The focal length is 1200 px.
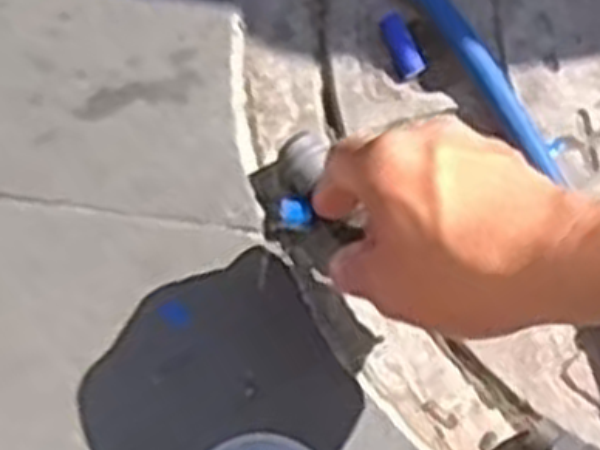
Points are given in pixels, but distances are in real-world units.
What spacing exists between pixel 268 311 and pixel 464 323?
0.164 metres

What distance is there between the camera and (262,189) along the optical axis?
0.633 metres

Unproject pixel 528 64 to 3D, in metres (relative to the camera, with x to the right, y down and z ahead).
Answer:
(0.125, -0.088, 0.651)

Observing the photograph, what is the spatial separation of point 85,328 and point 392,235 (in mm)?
202

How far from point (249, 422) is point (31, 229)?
150 mm

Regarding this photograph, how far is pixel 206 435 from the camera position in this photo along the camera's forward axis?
57.5 cm

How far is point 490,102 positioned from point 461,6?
6.3cm

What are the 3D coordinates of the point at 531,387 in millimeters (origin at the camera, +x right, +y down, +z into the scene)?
(113, 79, 578)

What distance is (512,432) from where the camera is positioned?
57.3 cm

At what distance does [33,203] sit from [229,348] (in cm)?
12.8

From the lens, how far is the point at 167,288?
601 mm

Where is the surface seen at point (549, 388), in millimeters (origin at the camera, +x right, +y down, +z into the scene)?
(122, 80, 577)

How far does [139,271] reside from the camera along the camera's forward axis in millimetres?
610

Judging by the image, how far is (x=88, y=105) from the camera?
647mm

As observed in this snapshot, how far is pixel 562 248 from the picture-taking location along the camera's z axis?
42.1cm

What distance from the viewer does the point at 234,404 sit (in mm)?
580

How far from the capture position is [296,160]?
2.040ft

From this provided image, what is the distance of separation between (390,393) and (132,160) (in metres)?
0.180
